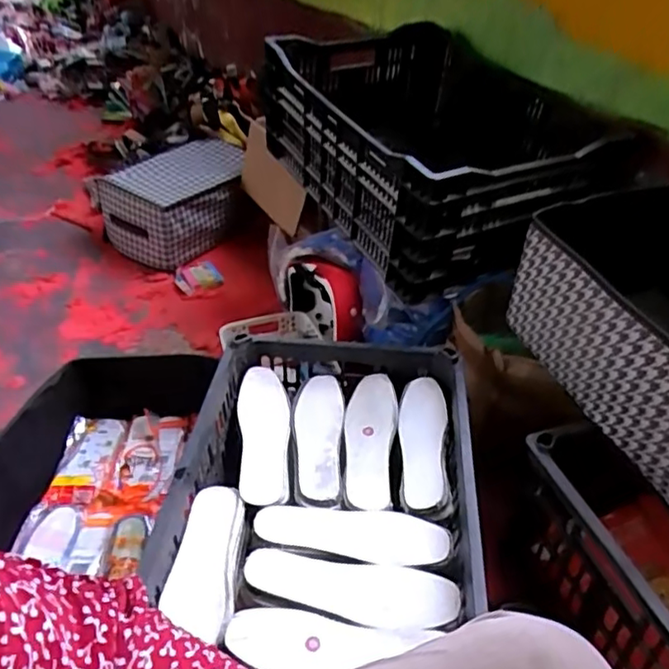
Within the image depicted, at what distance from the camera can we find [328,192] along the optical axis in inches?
44.88

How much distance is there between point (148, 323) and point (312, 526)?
89.5 centimetres

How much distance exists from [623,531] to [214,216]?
1236 millimetres

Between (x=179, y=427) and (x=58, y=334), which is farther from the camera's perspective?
(x=58, y=334)

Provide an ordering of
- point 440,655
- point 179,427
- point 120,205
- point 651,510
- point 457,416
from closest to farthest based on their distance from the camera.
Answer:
point 440,655
point 457,416
point 651,510
point 179,427
point 120,205

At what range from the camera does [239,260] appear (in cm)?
166.6

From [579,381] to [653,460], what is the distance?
5.11 inches

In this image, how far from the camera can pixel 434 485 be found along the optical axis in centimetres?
74.7

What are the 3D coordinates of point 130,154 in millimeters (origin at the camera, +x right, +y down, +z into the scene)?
(-734, -645, 2187)

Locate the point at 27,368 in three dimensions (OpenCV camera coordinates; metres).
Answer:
(-0.696, 0.078, 1.381)

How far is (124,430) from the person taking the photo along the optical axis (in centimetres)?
107.3

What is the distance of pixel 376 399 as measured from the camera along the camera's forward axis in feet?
2.902

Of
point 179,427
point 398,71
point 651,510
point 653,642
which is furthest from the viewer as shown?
point 398,71

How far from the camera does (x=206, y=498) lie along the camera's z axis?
0.752 meters

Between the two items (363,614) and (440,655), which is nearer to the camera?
(440,655)

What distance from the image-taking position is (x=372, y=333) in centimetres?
112.9

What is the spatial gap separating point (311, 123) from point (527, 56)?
501 millimetres

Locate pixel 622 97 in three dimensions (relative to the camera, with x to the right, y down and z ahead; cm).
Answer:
(47.8, -39.4, 101.1)

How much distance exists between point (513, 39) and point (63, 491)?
3.848 ft

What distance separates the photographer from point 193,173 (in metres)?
1.797

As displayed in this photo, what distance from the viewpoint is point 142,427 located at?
1078 mm

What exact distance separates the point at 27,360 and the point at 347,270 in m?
0.777
